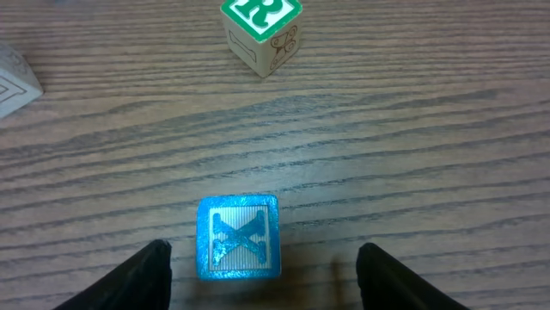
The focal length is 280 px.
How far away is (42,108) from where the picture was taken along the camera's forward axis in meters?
0.150

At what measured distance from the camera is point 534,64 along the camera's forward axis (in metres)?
0.156

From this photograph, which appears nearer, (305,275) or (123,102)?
(305,275)

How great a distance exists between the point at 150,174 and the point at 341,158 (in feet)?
0.316

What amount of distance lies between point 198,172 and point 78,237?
0.063 meters

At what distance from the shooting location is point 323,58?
15.8 centimetres

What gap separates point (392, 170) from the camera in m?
0.139

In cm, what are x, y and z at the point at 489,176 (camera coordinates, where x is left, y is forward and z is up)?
(-10.8, 13.8, -1.1)

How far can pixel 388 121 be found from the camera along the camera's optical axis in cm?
14.7

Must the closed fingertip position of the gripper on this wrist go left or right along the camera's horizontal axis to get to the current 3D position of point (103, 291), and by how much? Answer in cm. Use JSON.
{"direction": "left", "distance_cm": 3.7}

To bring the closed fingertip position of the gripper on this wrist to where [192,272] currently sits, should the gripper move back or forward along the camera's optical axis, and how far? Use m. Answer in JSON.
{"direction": "forward", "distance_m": 0.031}

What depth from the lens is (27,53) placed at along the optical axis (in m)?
0.160

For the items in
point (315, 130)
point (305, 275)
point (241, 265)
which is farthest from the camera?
point (315, 130)

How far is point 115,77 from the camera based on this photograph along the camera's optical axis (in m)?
0.155

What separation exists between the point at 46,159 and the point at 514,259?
232 millimetres

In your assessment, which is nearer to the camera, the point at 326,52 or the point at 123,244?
the point at 123,244

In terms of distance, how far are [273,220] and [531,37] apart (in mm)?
185

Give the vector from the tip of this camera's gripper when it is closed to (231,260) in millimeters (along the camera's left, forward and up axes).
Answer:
(14, 5, -4)

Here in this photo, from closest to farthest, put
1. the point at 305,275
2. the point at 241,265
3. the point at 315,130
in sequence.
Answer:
1. the point at 241,265
2. the point at 305,275
3. the point at 315,130

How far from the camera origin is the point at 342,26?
0.164 meters

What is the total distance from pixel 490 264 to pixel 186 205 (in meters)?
0.144

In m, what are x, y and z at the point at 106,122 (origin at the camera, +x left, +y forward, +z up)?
(0.088, 0.147, 0.016)

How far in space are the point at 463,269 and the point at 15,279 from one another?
204 millimetres

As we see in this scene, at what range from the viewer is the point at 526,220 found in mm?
132

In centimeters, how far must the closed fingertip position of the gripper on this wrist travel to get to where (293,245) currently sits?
3.7

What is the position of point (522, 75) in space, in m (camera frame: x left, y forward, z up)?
(-0.140, 0.154, 0.044)

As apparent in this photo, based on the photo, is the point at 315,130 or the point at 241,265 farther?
the point at 315,130
